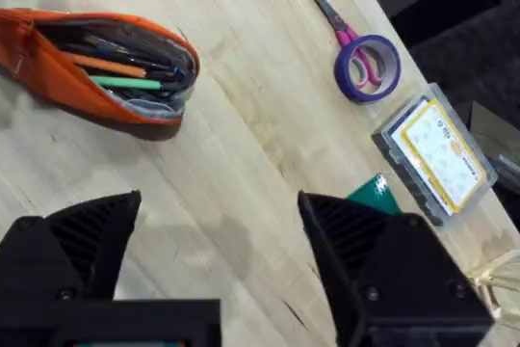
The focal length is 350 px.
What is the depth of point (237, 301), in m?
0.47
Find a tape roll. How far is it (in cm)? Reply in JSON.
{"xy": [377, 46], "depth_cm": 53.5}
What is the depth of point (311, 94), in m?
0.53
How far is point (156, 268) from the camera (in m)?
0.44
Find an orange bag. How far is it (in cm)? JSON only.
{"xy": [26, 57], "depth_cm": 34.9}
